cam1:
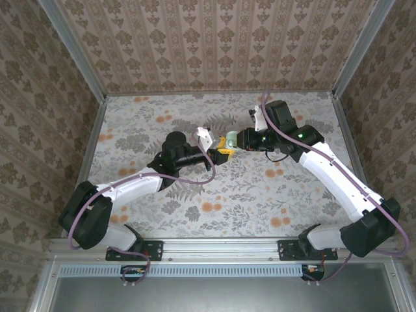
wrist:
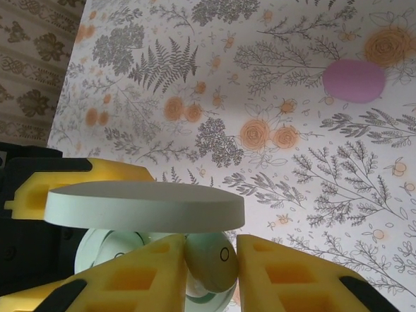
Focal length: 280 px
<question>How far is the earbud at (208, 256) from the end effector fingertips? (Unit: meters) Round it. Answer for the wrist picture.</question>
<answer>0.01</answer>
